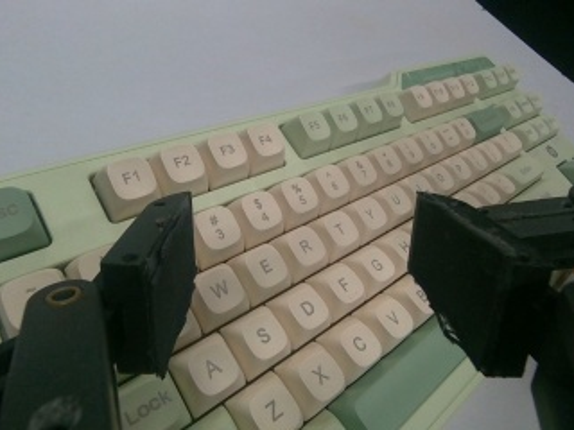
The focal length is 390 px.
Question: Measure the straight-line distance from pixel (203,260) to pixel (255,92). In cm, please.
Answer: 14.2 cm

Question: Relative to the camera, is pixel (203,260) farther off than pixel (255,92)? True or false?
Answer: false

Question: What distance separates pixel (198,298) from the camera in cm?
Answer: 11.7 cm

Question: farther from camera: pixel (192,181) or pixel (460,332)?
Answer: pixel (192,181)

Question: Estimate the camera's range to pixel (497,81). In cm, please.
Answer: 28.0 cm

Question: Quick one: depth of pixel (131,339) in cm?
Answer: 6.9 cm

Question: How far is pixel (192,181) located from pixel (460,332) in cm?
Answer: 9.4 cm

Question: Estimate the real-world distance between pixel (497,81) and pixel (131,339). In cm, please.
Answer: 29.8 cm

